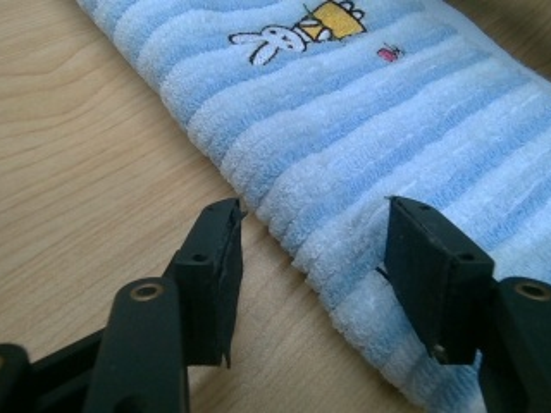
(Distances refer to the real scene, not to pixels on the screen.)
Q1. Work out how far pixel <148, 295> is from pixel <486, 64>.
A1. distance from pixel <148, 295> to pixel <486, 64> is roughly 149 mm

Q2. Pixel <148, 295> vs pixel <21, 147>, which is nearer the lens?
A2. From the camera's viewpoint, the closer of pixel <148, 295> and pixel <21, 147> is pixel <148, 295>.

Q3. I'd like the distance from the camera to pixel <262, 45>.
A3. From the viewpoint of this photo, pixel <262, 45> is 138 mm away.

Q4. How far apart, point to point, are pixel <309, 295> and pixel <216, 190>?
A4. Between pixel <309, 295> and pixel <216, 190>, the distance is 47 mm.

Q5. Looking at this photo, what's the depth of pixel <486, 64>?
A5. Looking through the camera, pixel <486, 64> is about 144 mm away.

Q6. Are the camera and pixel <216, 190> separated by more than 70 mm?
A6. Yes

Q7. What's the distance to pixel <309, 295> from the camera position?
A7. The range from the camera to pixel <309, 295> is 111 mm.

